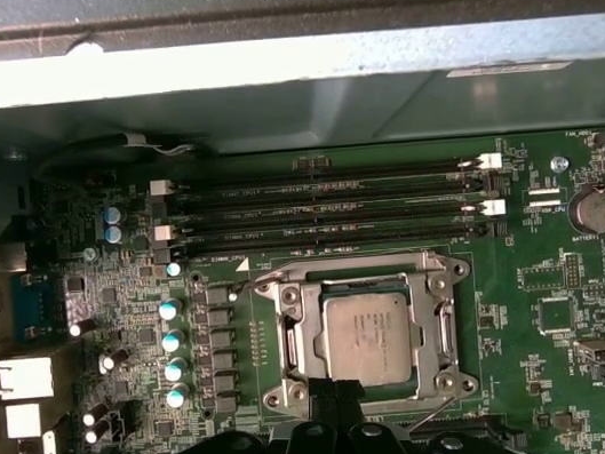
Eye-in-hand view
the cpu est. width: 40 millimeters.
range to the round coin battery: 210 millimeters.
the cpu at x=369, y=335 → the round coin battery at x=590, y=209 length: 119 millimeters.
